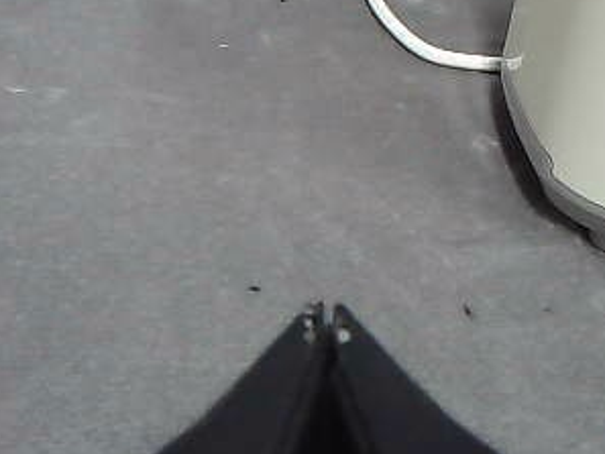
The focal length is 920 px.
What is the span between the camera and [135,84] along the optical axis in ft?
1.414

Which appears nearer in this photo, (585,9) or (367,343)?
(367,343)

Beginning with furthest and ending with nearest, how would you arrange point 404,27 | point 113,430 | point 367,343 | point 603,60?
point 404,27
point 603,60
point 113,430
point 367,343

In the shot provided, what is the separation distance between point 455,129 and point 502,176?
0.130ft

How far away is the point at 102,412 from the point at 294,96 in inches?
7.86

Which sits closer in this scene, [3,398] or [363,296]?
[3,398]

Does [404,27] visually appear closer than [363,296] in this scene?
No

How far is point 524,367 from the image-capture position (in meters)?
0.304

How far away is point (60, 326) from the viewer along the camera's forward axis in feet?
1.001

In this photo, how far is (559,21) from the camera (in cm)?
33.6

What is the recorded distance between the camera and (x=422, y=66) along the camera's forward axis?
466 millimetres

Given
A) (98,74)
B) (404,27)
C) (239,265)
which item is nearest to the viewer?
(239,265)

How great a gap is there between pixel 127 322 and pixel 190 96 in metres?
0.149

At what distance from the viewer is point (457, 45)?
0.491 m

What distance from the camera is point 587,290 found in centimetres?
33.5

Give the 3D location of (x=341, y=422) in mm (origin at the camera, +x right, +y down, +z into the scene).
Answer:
(4, 22, 107)

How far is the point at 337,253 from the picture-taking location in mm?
343

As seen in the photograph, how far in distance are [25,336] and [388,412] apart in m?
0.225

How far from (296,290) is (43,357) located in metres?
0.086

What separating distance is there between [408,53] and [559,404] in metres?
0.236

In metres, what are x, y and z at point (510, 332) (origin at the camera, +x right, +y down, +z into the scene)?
(0.070, 0.036, 0.315)

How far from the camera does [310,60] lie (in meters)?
0.464

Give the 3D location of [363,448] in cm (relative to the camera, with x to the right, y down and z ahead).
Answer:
(0.6, 2.2, 9.2)
